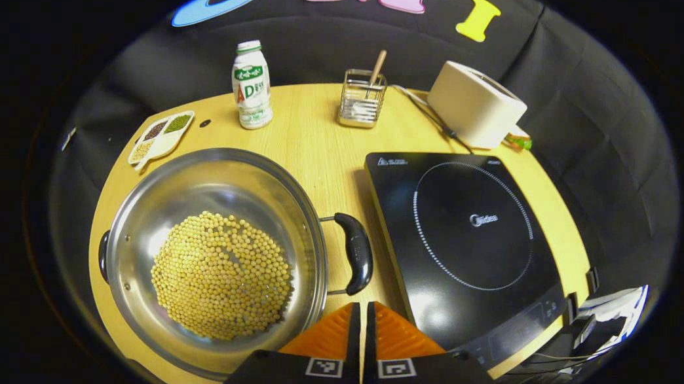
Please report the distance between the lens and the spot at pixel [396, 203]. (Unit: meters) Around 0.218m.
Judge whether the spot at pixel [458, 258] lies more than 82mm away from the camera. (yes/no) Yes.
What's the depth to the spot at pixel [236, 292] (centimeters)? Around 18.0cm.
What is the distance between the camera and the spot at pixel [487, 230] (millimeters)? Around 201mm.
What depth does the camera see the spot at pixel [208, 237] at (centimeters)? Around 21.1cm.
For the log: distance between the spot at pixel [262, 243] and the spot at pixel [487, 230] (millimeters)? Around 262mm.
